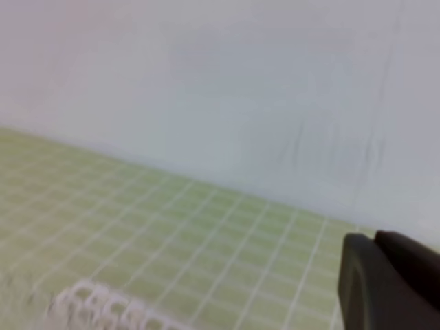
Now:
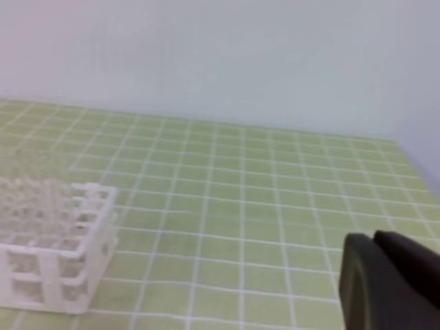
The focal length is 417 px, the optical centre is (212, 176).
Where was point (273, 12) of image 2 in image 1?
out of view
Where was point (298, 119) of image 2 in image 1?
out of view
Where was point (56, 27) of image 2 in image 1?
[256, 119]
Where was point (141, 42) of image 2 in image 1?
[348, 144]
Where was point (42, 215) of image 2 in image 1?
out of view
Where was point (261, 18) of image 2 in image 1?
out of view
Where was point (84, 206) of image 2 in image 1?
out of view
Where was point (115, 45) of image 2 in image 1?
[316, 143]
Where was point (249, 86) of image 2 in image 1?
out of view
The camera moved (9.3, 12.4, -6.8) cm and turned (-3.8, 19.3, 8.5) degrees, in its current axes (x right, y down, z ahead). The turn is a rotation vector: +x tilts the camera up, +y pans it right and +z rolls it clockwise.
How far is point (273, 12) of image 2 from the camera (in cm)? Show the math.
Match in image 1: out of view, so can't triangulate
Depth ≈ 68.1 cm
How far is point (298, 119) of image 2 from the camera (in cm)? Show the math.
Match in image 1: out of view, so can't triangulate
Depth ≈ 77.2 cm
